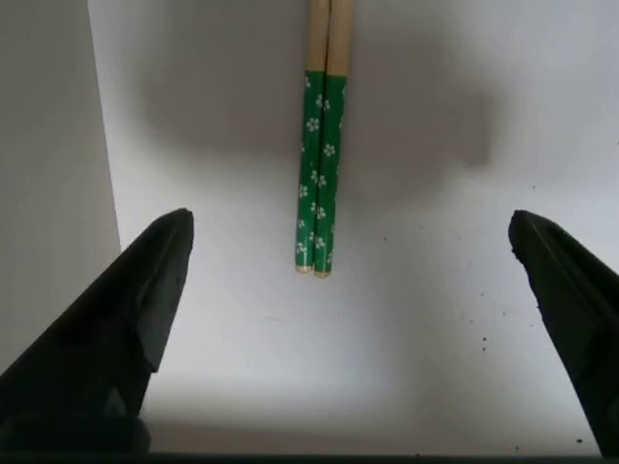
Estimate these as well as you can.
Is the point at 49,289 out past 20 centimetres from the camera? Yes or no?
no
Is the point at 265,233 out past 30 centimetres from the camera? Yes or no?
no
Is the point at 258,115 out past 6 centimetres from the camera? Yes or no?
yes
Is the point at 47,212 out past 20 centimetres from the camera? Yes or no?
no
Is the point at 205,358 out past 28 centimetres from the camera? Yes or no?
no
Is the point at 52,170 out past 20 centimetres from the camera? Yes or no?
no
